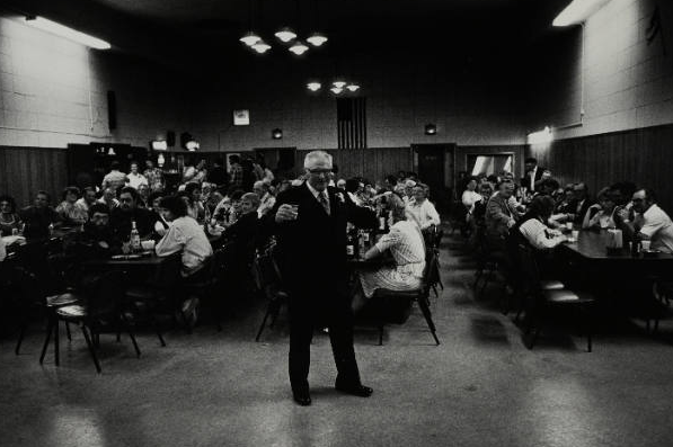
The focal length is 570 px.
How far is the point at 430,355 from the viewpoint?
4.84 meters

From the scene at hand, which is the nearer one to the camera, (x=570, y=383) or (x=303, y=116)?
(x=570, y=383)

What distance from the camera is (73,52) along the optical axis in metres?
11.9

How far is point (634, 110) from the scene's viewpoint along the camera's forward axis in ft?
29.5

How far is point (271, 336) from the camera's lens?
17.8 feet

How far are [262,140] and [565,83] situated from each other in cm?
936

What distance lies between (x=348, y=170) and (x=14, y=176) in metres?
10.1

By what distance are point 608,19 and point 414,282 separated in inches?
297

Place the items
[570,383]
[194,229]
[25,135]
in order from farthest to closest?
[25,135] > [194,229] > [570,383]

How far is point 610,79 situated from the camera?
9909 millimetres

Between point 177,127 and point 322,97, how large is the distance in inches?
182

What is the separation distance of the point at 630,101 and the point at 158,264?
7.80 meters

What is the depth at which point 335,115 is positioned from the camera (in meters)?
18.0

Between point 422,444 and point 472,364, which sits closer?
point 422,444

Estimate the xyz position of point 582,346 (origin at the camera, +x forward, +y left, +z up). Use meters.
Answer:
(4.94, -2.14, -1.07)

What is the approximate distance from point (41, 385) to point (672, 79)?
820cm

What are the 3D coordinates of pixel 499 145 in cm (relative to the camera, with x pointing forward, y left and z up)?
(1736, -500, 238)

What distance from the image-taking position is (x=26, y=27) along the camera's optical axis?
10353 millimetres

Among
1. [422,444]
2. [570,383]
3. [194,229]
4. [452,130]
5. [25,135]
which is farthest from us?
[452,130]

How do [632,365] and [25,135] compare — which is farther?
[25,135]

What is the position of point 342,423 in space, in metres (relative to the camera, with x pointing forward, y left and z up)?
(3.59, -0.04, -1.27)

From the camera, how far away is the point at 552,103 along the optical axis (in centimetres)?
1375

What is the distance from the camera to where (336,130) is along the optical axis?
18.0 metres
